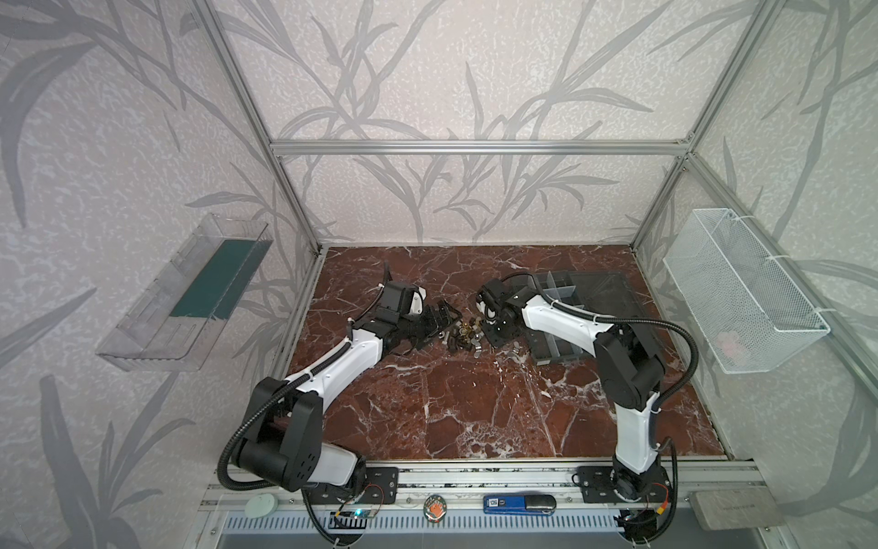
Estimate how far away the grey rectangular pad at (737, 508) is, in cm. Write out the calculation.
Physical size ≈ 17.6 cm
Edges: (695, 511), (779, 506)
Size in pixels = √((779 - 695)² + (511 - 506)²) = 84 px
Focal length ≈ 340 px
Distance = focal length · physical size / size in pixels = 340 · 17.6 / 84 = 71.2 cm
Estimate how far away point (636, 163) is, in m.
1.04
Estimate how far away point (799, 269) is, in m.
0.68
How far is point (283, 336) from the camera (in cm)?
105.6
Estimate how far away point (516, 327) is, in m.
0.76
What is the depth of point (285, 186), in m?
1.04
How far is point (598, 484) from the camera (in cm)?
74.9
